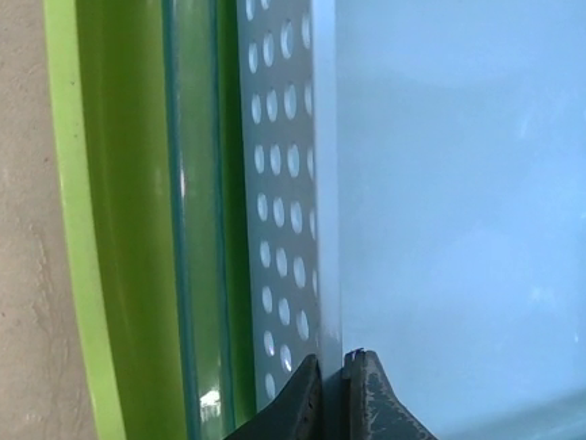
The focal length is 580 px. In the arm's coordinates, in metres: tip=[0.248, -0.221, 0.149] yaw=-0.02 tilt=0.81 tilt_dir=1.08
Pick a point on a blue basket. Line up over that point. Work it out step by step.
Blue basket: at (520, 91)
Where the gripper would land: (265, 308)
Error right in the picture ≈ 0.112 m
Error up in the picture ≈ 0.086 m
Picture right, in the arm's axes = (cos(yaw), sin(yaw)) = (cos(-0.02), sin(-0.02)) = (1.000, -0.020)
Picture up, in the arm's axes = (-sin(yaw), cos(yaw)) = (0.020, 1.000)
Move = error right × picture right + error up × picture up = 0.112 × (1.000, -0.020) + 0.086 × (0.020, 1.000) = (0.114, 0.084) m
Target = tip + move = (0.248, -0.221) + (0.114, 0.084) = (0.362, -0.137) m
Length of the move = √(0.114² + 0.084²) = 0.142 m
Already lined up (within 0.02 m)? 0.142 ≥ 0.02, so no
